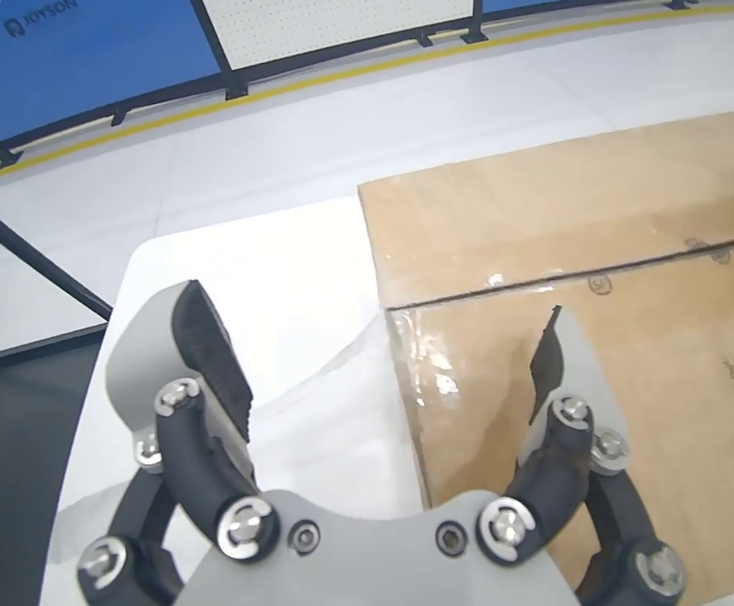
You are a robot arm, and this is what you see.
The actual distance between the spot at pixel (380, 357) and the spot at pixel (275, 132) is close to 1.76 meters.
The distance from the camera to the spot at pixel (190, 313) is 0.10 meters.
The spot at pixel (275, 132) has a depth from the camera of 1.76 meters.
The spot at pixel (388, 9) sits 1.82 meters from the camera.
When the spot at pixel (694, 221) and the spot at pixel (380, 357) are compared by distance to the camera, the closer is the spot at pixel (694, 221).
